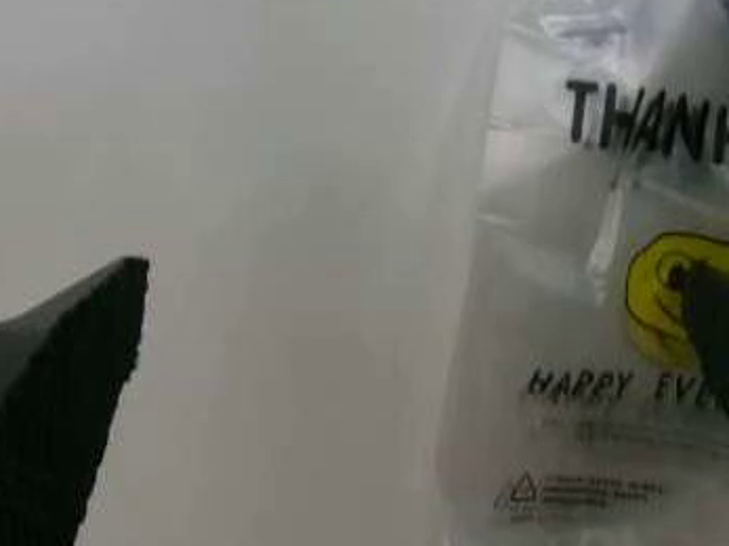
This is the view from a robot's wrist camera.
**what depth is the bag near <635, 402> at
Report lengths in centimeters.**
42.6 centimeters or so.

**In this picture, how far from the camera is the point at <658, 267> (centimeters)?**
The point at <658, 267> sits about 40.4 centimeters away.

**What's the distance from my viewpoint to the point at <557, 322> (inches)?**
16.0 inches.

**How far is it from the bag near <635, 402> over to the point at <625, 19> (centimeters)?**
About 17.5 centimeters, straight-line.

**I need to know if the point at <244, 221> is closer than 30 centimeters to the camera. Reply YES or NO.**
NO

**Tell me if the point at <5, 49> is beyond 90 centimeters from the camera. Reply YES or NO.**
NO

